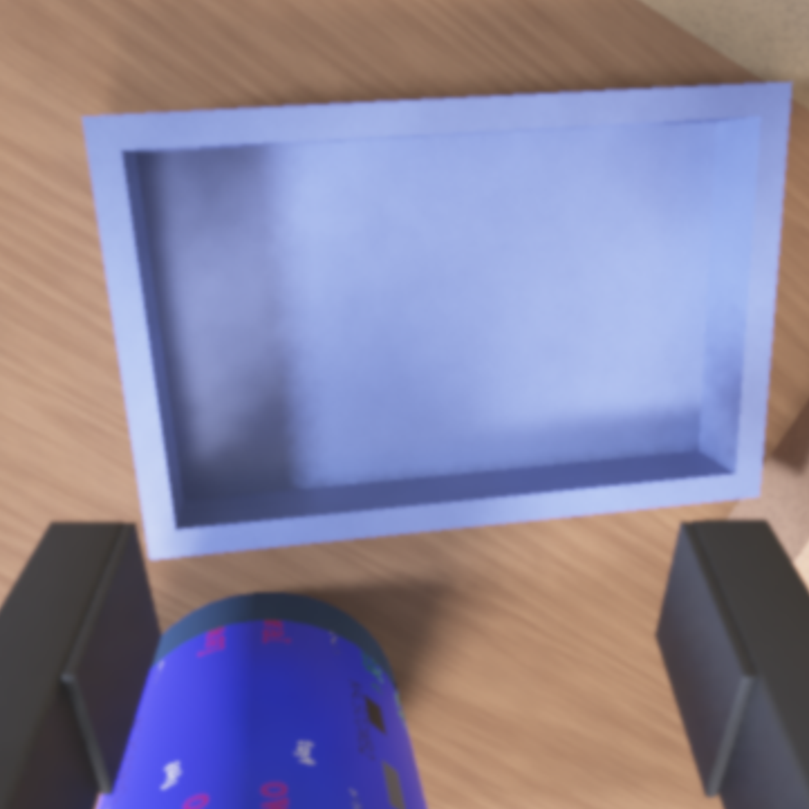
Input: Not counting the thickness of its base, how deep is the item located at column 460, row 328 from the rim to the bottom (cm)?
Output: 1.8
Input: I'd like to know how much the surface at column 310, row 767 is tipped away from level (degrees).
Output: 90
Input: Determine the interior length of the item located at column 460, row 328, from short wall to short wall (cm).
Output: 12.1
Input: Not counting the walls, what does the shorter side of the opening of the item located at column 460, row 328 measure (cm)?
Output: 7.3
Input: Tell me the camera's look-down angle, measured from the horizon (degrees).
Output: 74
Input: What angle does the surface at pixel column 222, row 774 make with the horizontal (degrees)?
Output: 90
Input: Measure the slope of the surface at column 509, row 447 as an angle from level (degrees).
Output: 0
